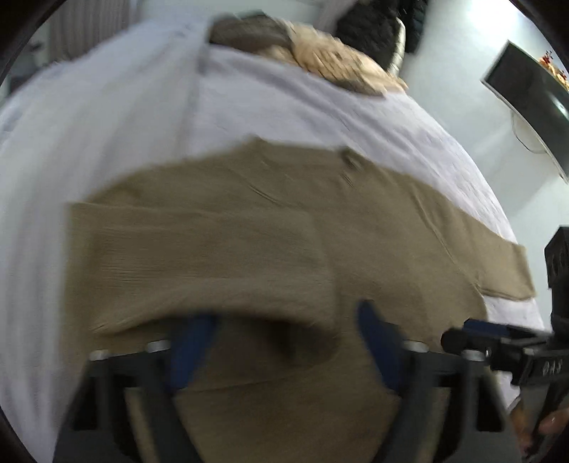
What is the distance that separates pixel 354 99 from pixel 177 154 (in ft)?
1.21

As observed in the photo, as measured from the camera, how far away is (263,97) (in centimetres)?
30.3

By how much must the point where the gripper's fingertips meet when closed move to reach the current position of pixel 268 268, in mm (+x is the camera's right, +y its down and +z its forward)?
(-14, -14, 40)

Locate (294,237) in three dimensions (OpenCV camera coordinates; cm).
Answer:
(0.7, -0.4, 19.5)

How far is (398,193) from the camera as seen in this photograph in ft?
0.91

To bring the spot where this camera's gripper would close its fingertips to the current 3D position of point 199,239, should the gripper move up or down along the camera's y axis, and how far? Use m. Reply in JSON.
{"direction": "up", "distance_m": 0.036}

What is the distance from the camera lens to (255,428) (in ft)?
0.36

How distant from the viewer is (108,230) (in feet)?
0.48

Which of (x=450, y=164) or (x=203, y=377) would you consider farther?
(x=450, y=164)

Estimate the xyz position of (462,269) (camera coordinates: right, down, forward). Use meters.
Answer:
(0.248, 0.039, 0.234)

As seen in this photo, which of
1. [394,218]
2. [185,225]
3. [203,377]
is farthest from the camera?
[394,218]

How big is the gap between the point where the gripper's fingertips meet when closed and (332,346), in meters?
0.06

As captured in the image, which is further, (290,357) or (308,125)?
(308,125)

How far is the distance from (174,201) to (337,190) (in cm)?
17.4

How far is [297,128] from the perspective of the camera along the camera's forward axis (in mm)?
281

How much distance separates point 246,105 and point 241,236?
0.23 meters

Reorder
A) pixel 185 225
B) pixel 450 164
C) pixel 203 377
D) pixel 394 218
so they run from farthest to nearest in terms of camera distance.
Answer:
pixel 450 164 → pixel 394 218 → pixel 185 225 → pixel 203 377

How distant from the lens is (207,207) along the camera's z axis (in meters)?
0.19

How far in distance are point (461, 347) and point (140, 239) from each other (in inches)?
9.99

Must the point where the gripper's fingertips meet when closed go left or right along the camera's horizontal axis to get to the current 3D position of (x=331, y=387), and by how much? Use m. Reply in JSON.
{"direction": "right", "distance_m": 0.035}

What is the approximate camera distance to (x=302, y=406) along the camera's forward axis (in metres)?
0.12

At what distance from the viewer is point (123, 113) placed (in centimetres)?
21.2

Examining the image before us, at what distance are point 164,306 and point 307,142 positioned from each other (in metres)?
0.25

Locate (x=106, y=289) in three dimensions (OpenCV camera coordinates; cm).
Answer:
(-14.0, 3.7, 12.6)

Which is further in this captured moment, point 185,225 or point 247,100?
point 247,100

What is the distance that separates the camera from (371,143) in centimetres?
30.8

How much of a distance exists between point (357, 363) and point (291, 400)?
0.203 ft
